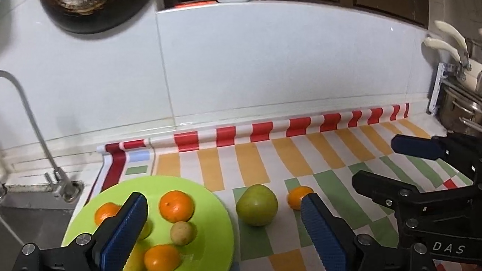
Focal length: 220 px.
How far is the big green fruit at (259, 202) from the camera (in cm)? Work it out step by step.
Physical span: about 4.7 cm
Opposite edges: (246, 223), (269, 188)
Span in the image = sqrt((269 - 246)^2 + (223 - 188)^2) = 42 px
Distance = focal length * physical span / span in the image = 220 * 4.7 / 42 = 24.6 cm
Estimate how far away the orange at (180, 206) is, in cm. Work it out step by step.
Physical span: about 4.2 cm
Opposite edges: (158, 206), (194, 206)
Span in the image = 194 - 158 = 36 px
Distance = focal length * physical span / span in the image = 220 * 4.2 / 36 = 25.7 cm
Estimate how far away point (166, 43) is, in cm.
31.5
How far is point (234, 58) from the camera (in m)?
0.344
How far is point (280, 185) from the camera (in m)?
0.303
